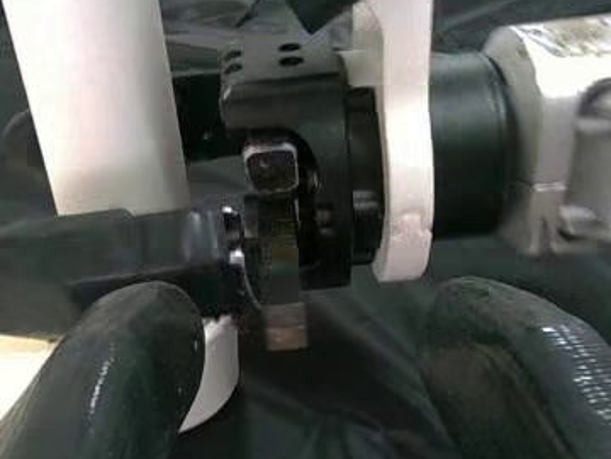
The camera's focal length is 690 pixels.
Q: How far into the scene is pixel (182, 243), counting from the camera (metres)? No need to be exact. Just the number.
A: 0.14
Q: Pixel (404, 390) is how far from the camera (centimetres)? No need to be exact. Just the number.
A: 23
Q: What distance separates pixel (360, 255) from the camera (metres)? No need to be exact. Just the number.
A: 0.17
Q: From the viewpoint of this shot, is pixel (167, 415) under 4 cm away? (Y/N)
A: N
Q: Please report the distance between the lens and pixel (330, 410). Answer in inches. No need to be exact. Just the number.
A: 9
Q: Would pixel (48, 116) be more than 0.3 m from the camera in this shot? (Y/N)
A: N
